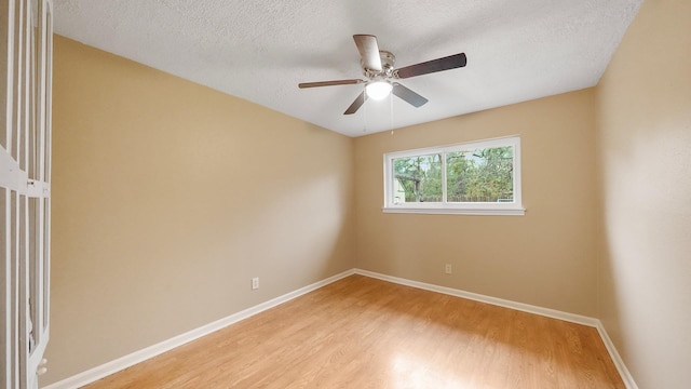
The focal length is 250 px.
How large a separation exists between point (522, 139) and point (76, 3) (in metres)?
3.67

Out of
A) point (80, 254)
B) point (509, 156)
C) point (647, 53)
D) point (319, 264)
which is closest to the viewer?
point (647, 53)

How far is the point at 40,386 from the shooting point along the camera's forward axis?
4.91ft

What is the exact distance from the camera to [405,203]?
371 centimetres

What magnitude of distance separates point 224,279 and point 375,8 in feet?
8.24

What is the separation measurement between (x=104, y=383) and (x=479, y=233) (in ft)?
11.6

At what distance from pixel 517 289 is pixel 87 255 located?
12.4ft

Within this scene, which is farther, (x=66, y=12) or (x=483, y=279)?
(x=483, y=279)

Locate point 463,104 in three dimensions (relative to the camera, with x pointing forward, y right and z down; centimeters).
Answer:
(274, 130, -99)

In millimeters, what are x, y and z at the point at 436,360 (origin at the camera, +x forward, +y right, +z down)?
(1909, 698, 1268)

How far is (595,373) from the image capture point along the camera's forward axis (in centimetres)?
174

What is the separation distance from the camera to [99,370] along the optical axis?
1.71 m

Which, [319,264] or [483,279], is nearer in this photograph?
[483,279]

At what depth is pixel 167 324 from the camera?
6.72 ft

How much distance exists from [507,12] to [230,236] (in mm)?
2740

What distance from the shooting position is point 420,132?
11.2 ft

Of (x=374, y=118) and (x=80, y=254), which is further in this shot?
(x=374, y=118)

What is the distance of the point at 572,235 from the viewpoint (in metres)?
2.43

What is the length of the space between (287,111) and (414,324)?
2675 millimetres

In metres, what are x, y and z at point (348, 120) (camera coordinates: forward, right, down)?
(3.26, 0.04, -0.97)

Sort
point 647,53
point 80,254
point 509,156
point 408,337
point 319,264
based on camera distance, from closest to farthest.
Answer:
point 647,53 < point 80,254 < point 408,337 < point 509,156 < point 319,264

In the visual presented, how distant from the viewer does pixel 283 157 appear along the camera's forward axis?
3.01 metres

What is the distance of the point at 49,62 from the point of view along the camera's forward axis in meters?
1.10
